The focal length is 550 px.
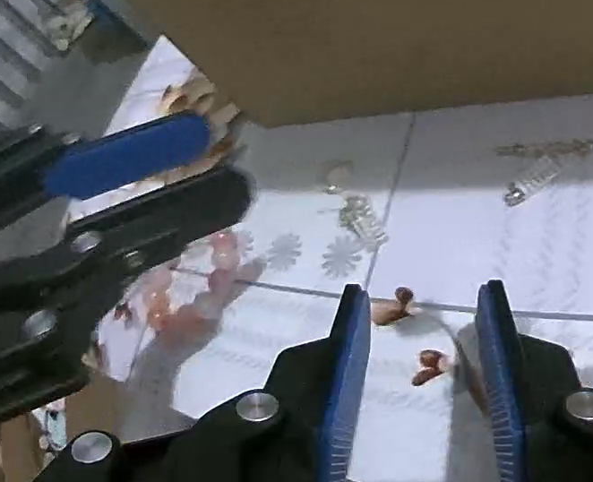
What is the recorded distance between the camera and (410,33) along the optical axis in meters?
0.139

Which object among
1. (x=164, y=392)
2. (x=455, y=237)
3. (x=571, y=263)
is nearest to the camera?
(x=571, y=263)

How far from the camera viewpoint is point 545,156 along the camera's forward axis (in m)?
0.138

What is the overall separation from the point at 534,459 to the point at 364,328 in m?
0.052

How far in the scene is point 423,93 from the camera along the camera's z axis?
0.164 m

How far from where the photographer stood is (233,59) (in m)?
0.180

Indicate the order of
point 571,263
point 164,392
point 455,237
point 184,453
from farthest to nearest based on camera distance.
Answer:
1. point 164,392
2. point 455,237
3. point 571,263
4. point 184,453

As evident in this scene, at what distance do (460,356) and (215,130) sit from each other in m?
0.159

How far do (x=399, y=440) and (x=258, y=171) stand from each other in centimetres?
11.8

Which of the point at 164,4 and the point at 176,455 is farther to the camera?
the point at 164,4

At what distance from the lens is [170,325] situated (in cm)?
20.8

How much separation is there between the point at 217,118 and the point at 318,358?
16.7cm

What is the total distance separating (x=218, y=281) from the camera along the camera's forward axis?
20.1 centimetres

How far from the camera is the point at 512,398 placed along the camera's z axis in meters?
0.083

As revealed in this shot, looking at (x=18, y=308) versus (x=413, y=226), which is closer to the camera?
(x=18, y=308)

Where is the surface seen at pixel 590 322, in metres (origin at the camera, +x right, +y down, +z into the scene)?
(0.066, 0.020, 0.113)

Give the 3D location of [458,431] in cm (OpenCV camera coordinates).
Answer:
(3.7, 4.7, 12.4)

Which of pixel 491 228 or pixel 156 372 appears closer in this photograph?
pixel 491 228

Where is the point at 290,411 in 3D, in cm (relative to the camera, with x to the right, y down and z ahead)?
(-0.2, 3.0, 9.3)

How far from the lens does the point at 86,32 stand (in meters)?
1.936

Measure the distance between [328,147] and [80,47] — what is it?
2.022 metres

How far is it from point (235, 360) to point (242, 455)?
0.324 feet

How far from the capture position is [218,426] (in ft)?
0.290
